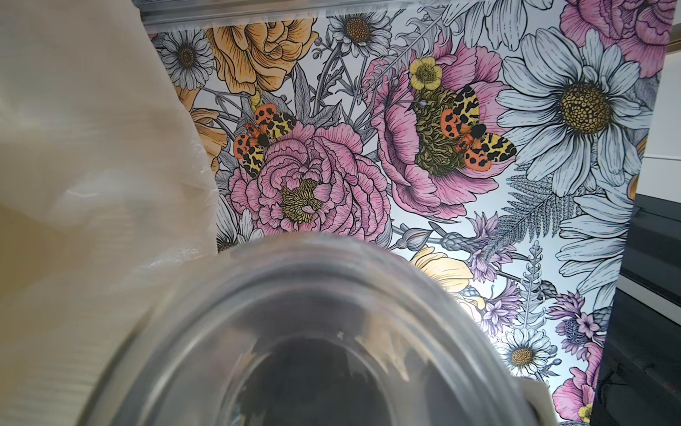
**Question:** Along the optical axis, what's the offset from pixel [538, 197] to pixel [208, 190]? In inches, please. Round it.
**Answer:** Approx. -16 inches.

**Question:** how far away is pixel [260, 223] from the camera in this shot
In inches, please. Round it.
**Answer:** Approx. 26 inches.

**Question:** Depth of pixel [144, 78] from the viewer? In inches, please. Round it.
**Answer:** Approx. 6 inches.

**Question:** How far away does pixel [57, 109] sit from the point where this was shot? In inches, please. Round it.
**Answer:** Approx. 7 inches.

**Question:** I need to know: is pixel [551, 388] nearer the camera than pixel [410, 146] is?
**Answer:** No.

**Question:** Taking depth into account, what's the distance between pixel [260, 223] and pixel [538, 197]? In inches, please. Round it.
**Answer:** Approx. 23 inches.

